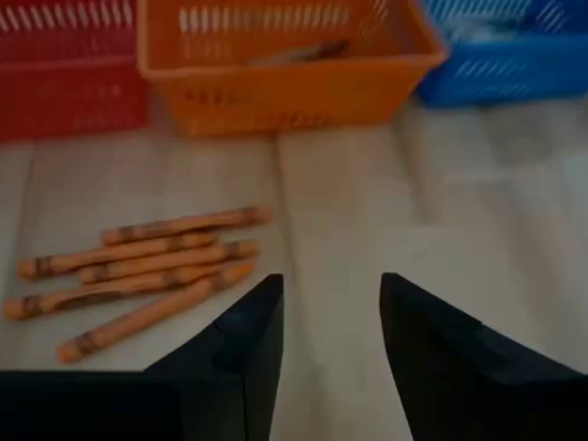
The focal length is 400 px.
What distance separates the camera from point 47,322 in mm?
175

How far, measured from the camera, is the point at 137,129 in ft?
0.763

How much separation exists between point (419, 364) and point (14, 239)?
19.9 cm

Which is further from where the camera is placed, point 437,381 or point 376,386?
point 376,386

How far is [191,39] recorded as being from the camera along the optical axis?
26.6 centimetres

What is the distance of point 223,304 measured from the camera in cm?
18.6

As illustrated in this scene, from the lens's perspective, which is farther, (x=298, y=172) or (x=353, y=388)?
(x=298, y=172)

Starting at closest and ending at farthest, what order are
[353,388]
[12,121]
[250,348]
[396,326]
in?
[250,348], [396,326], [353,388], [12,121]

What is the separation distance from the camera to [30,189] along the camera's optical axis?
0.207 meters

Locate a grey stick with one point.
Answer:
[298,54]

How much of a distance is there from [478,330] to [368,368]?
116mm

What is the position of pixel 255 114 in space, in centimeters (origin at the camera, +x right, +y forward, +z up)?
(-2.1, 21.6, 5.8)

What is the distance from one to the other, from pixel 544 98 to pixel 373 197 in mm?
156

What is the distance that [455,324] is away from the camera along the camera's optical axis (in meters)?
0.074

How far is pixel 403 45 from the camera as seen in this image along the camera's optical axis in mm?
237

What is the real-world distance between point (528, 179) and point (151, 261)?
22.1 cm

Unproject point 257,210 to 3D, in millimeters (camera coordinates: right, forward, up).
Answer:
(-19, 207, 5)

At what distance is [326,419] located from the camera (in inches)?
6.51
